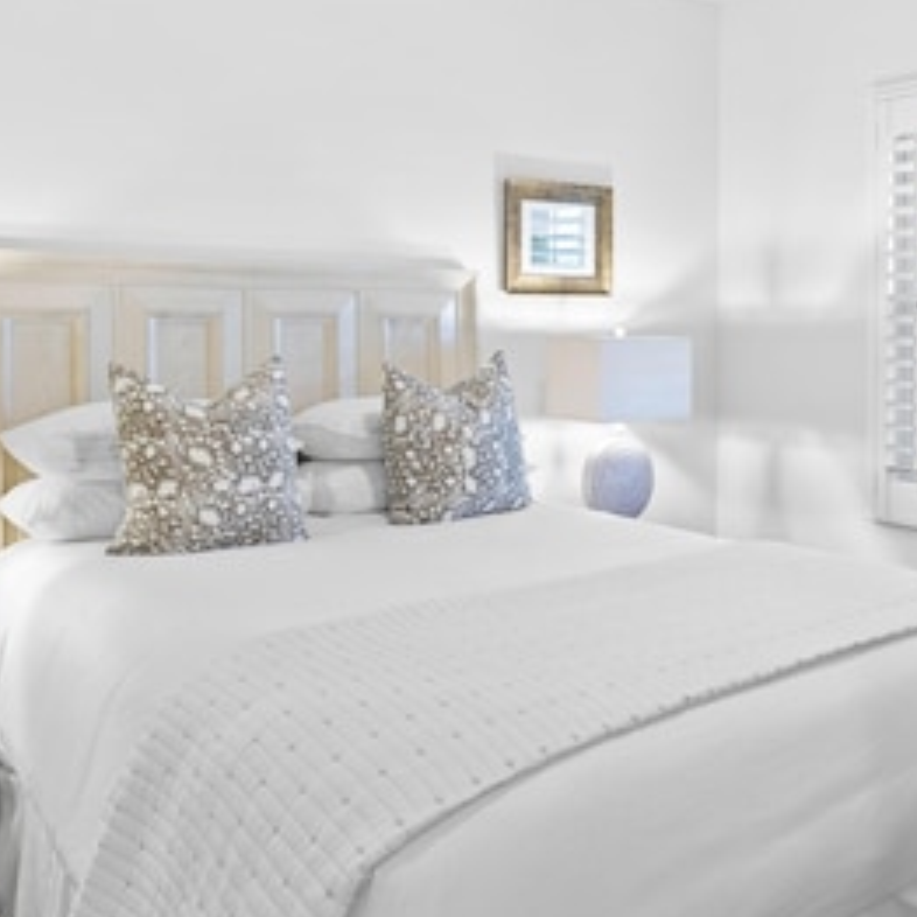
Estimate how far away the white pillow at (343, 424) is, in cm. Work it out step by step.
Opposite edges: (293, 428), (383, 428)
Actual size ~ 25.1 cm
Size in pixels = 383 - 293 = 90 px
Focal length ~ 1180 px
Depth = focal length * actual size / size in pixels = 1180 * 25.1 / 90 = 329.1 cm
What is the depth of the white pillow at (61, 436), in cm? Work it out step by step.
Opposite edges: (0, 440), (117, 440)
Actual size ~ 29.1 cm
Size in pixels = 117 - 0 = 117 px
Depth = focal length * actual size / size in pixels = 1180 * 29.1 / 117 = 293.5 cm
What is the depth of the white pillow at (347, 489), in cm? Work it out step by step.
Opposite edges: (299, 486), (386, 487)
Actual size ~ 23.5 cm
Size in pixels = sqrt((386 - 299)**2 + (487 - 486)**2) = 87 px
Depth = focal length * actual size / size in pixels = 1180 * 23.5 / 87 = 318.7 cm
